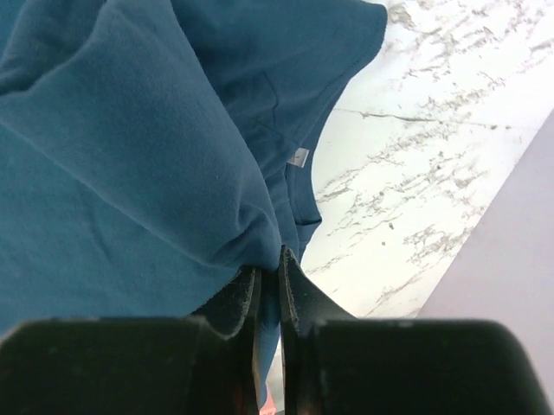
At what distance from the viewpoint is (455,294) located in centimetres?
50.7

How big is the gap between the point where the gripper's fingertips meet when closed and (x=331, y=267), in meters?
0.25

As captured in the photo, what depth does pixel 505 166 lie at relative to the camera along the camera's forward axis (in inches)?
16.27

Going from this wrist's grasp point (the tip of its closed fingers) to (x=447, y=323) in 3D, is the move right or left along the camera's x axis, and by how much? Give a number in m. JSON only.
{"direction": "right", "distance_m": 0.019}

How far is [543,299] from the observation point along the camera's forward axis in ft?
1.32

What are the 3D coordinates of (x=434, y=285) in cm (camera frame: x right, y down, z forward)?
(25.2, 12.2, 53.1)

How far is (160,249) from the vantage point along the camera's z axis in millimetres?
190

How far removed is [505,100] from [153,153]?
0.37 m

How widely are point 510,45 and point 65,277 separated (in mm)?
399

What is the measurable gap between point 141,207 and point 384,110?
22.8 cm

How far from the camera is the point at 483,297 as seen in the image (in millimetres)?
467

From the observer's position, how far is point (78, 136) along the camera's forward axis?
115 mm

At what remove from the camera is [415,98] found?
11.44 inches

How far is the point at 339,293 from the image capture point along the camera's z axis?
0.43 m

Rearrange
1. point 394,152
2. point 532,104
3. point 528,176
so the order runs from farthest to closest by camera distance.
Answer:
point 528,176 → point 532,104 → point 394,152

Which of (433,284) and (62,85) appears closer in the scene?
(62,85)

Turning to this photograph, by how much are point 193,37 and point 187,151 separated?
9.6cm

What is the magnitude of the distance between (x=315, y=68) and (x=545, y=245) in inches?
14.58

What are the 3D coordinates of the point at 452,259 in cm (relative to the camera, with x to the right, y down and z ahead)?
(26.5, 7.7, 50.4)

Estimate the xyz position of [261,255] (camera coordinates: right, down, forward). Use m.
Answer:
(-0.005, 0.018, 0.129)

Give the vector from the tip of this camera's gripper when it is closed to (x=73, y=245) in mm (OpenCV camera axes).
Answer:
(-118, 1, 49)

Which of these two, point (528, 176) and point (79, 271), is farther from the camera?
point (528, 176)

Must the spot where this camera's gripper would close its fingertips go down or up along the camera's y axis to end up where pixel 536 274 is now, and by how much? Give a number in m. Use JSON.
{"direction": "down", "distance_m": 0.060}

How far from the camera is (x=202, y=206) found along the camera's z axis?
12.9cm

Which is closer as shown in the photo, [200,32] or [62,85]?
[62,85]

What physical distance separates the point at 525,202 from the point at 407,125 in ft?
0.76

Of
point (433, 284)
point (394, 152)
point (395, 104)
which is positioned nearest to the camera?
point (395, 104)
